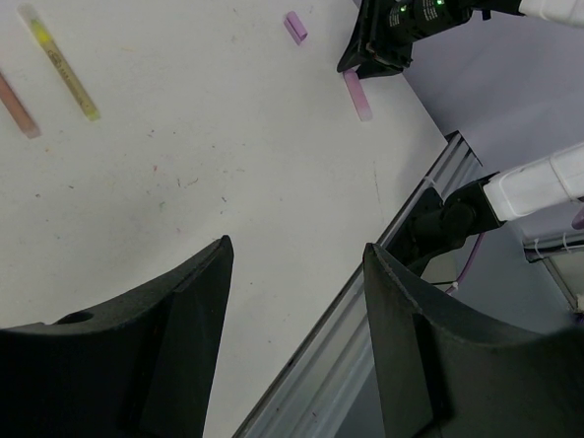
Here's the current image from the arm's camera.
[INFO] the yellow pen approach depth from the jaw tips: 27 cm.
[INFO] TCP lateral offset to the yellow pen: 26 cm left.
